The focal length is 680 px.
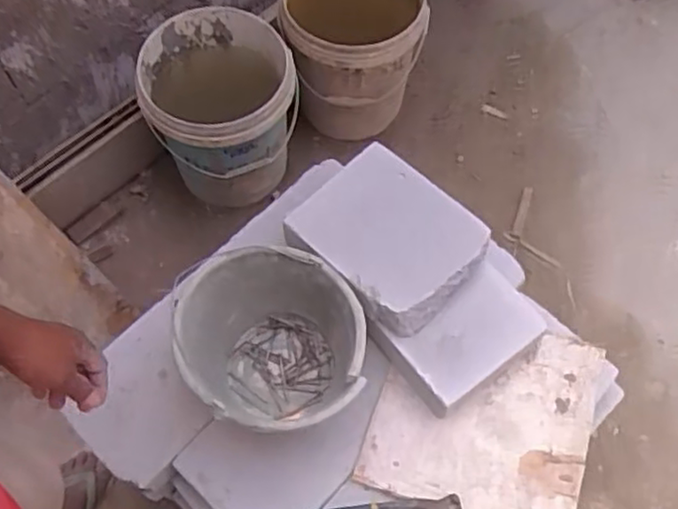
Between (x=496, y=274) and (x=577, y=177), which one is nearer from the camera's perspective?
(x=496, y=274)

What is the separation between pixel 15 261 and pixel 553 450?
929 millimetres

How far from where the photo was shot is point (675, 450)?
1427 mm

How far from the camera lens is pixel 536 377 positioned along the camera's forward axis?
3.352 ft

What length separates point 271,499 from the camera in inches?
37.36

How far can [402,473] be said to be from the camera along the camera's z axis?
3.132ft

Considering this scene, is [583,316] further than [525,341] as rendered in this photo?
Yes

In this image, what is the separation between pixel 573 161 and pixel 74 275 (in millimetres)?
1170

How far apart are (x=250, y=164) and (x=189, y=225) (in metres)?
0.245

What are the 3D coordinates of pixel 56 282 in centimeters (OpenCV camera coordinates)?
(-51.7, 5.1, 125.4)

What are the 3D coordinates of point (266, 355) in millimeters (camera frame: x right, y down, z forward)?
(-110, 152, 1033)

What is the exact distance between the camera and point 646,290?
155.2 centimetres

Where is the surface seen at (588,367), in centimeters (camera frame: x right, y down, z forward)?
(37.9, 17.2, 103.4)

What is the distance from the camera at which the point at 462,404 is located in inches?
39.30

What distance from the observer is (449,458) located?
96.9 centimetres

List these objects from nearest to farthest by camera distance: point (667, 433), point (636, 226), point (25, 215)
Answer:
point (25, 215)
point (667, 433)
point (636, 226)

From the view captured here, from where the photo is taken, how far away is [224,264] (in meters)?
0.923

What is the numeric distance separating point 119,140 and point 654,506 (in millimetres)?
1442

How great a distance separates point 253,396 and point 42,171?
854 millimetres

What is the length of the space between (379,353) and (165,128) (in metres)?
0.650

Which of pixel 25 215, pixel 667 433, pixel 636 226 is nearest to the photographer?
pixel 25 215

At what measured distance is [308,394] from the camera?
1003 millimetres

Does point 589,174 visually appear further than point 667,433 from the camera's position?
Yes
